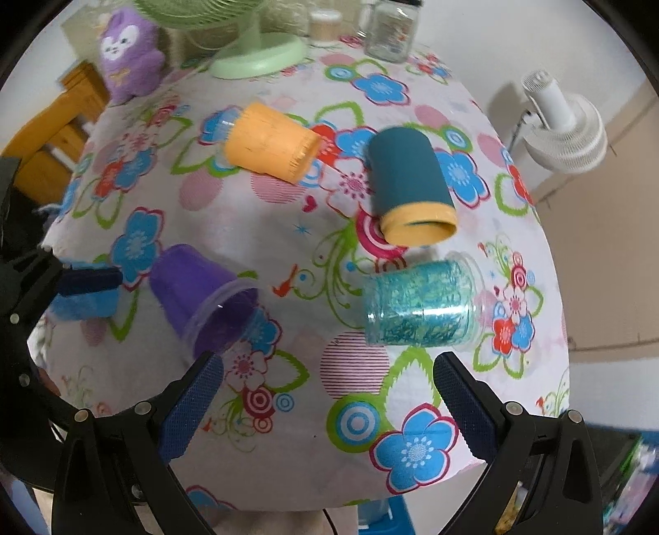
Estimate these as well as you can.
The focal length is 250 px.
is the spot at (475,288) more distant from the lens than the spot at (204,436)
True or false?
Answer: False
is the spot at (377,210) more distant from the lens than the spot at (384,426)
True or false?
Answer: True
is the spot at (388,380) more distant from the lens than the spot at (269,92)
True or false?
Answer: False
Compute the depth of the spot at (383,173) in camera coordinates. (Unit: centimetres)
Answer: The photo places the spot at (383,173) at a depth of 19.8 cm.
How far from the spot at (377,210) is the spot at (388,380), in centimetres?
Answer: The Euclidean distance from the spot at (388,380) to the spot at (377,210) measures 15.5 cm.
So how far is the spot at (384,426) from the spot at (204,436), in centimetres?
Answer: The estimated distance from the spot at (204,436) to the spot at (384,426) is 16.1 cm.
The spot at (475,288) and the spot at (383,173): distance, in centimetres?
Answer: distance from the spot at (475,288) to the spot at (383,173) is roughly 12.0 cm
